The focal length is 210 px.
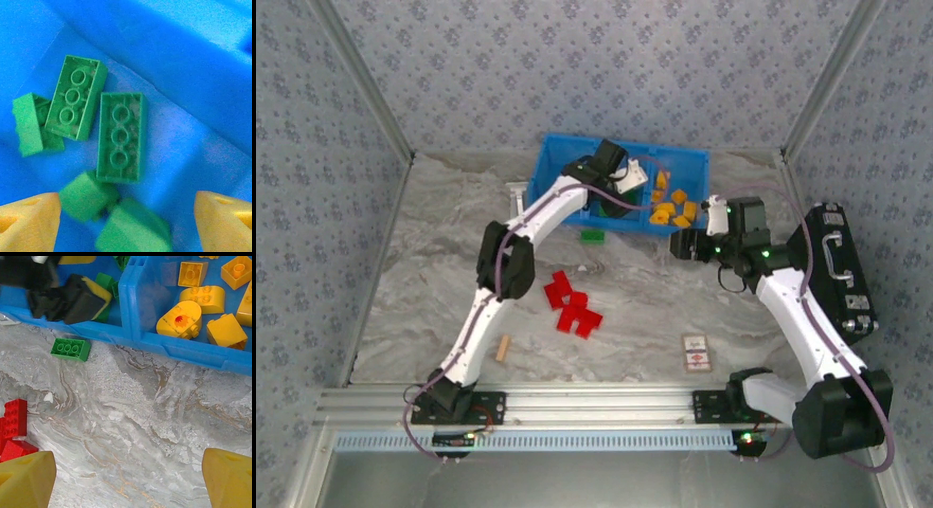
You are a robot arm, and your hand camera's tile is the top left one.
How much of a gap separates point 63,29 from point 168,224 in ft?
0.617

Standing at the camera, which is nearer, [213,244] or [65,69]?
[213,244]

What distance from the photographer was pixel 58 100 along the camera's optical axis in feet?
0.541

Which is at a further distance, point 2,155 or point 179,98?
point 2,155

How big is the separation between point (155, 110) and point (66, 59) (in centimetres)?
8.3

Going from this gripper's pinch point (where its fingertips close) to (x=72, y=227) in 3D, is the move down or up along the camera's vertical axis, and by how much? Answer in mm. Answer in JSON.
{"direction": "down", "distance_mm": 41}

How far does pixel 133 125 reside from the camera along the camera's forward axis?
15.2 cm

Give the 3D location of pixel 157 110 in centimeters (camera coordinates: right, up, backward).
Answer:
(2.5, 1.2, -16.3)

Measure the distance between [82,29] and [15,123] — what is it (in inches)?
4.32

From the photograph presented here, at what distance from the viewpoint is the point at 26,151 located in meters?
0.154

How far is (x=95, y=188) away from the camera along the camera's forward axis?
0.139m

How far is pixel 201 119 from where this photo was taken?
0.147 m

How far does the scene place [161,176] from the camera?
0.158m

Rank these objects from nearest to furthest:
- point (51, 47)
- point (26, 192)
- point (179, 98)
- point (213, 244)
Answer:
point (213, 244) → point (179, 98) → point (26, 192) → point (51, 47)

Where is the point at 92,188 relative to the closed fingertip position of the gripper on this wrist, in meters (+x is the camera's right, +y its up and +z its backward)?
(-0.023, -0.007, -0.046)

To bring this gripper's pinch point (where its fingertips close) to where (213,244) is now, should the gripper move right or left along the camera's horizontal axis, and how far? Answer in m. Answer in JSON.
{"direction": "right", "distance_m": 0.032}

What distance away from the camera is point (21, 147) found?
15.5cm

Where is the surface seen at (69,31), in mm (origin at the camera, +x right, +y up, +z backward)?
(-52, 86, -187)

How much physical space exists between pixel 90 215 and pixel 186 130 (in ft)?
0.303

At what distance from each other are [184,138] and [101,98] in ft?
0.224

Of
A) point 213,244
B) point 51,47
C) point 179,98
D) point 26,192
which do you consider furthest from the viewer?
point 51,47

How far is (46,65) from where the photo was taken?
19.2 centimetres

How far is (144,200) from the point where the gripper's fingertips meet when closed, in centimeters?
7.2

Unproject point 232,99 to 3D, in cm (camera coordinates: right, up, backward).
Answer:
(4.0, 1.0, -7.7)

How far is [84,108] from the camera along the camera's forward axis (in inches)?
6.47

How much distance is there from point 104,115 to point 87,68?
47 mm

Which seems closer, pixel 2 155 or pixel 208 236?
pixel 208 236
